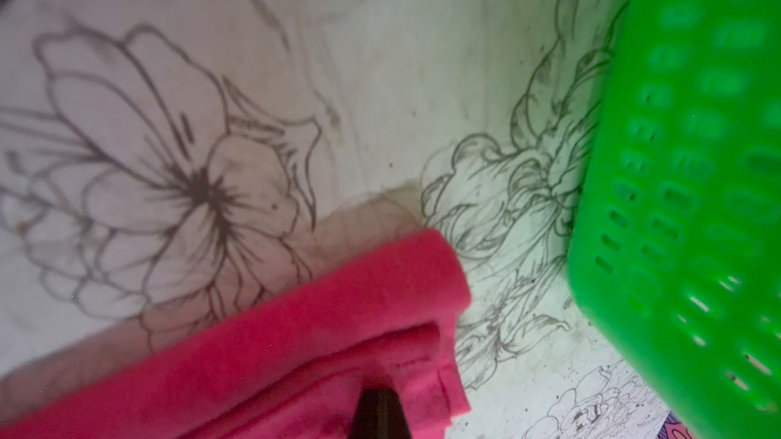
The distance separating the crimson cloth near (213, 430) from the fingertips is 0.046 m.
